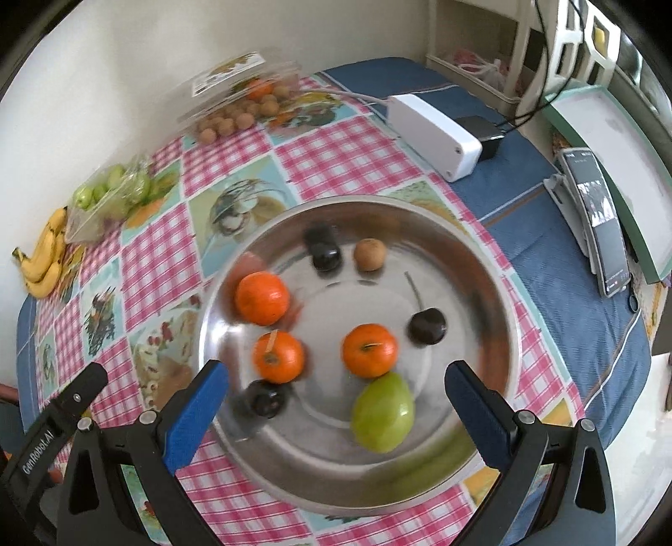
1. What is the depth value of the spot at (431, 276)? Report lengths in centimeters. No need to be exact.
Looks like 19 centimeters.
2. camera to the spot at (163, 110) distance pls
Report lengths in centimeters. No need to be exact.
It's about 28 centimeters away.
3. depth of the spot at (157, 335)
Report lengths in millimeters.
Maybe 211 millimeters.
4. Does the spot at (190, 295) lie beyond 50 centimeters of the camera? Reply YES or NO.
NO
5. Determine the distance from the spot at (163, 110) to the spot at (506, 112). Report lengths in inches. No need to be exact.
23 inches or so.
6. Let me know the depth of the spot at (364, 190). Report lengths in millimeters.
It's roughly 232 millimeters from the lens.
